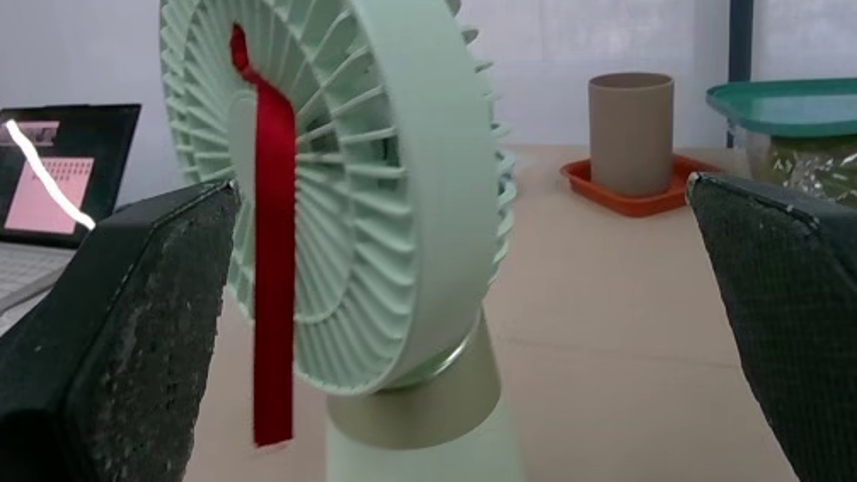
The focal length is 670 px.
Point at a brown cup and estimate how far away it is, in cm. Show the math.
Location: (631, 104)
Edge pixels: (590, 135), (672, 135)
Apparent size = 672 − 590 = 82 px
True size ≈ 6.7 cm
Distance from the camera = focal length × true size ÷ apparent size = 670 × 6.7 ÷ 82 = 54.7 cm
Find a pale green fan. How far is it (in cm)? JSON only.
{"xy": [343, 14], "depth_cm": 13.9}
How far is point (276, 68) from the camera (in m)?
0.169
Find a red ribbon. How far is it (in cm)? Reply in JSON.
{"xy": [275, 121], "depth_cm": 16.5}
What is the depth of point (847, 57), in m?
0.732
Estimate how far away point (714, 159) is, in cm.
65.0
